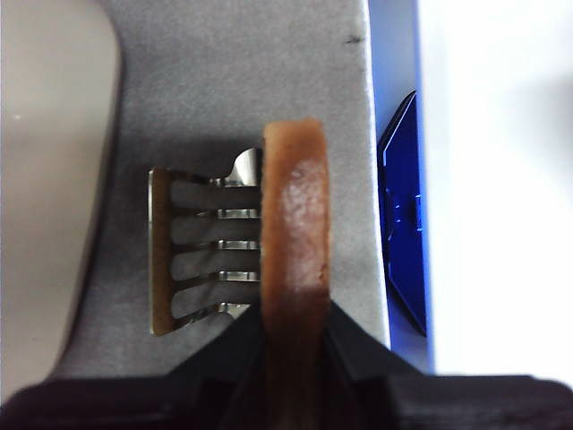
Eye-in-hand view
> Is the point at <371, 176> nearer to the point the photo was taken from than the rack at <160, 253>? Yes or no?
No.
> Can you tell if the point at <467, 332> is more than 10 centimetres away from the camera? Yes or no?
Yes.
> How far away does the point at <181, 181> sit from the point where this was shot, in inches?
9.9 inches.
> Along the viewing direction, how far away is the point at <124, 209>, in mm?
261 millimetres.
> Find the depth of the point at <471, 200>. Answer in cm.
22.8 centimetres.
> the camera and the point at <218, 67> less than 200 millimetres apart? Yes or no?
No.
